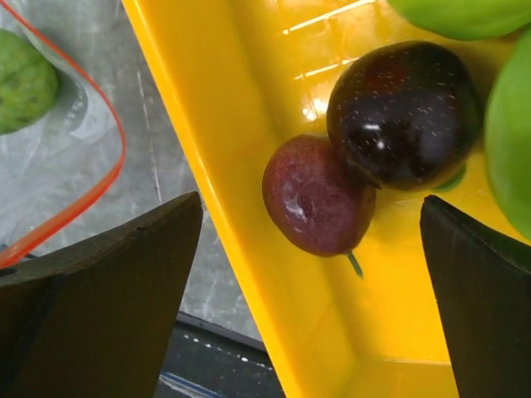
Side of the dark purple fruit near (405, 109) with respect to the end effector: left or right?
right
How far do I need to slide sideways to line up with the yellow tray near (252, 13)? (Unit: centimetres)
left by 3.5 cm
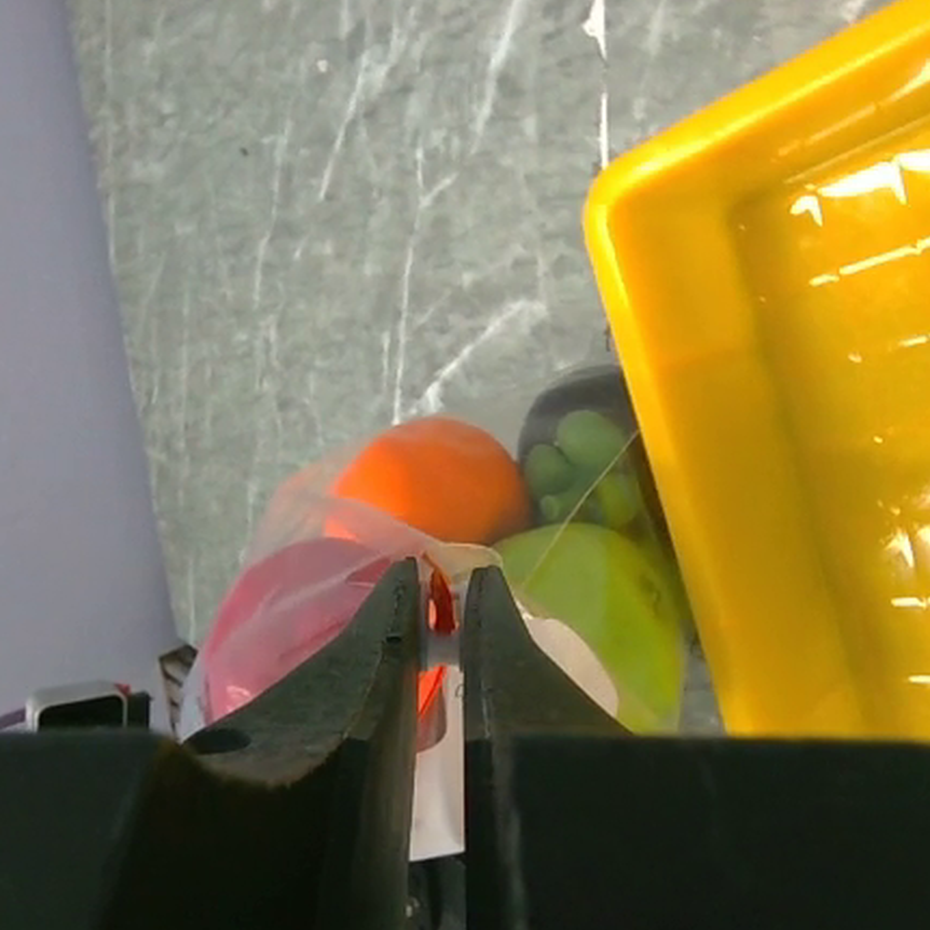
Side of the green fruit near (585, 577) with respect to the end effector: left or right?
right
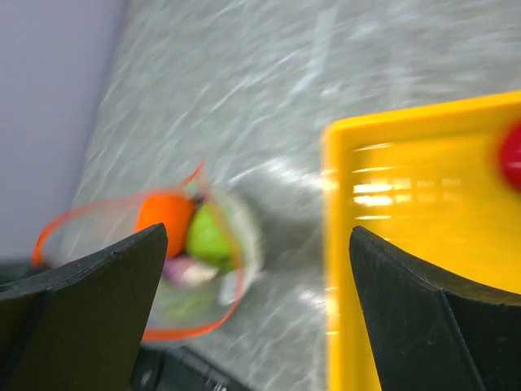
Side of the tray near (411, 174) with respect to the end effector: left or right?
right
